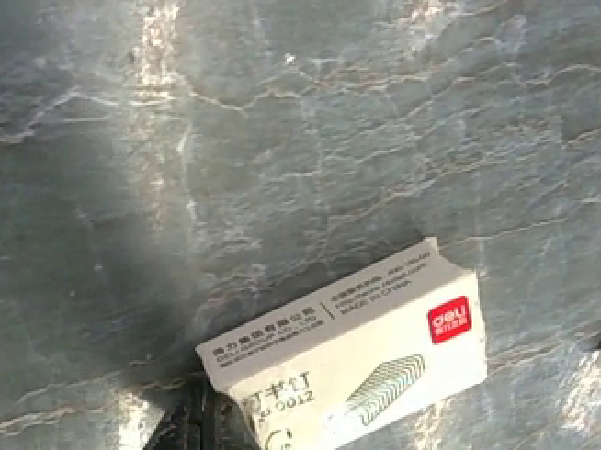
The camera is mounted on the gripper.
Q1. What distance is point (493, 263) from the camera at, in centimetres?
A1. 16.2

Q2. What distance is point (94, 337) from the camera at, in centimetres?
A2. 12.7

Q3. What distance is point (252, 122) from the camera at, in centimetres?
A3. 11.9

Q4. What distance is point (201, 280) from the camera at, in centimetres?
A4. 13.1

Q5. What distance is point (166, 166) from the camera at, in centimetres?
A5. 11.6

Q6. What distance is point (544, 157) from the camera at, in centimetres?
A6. 15.1

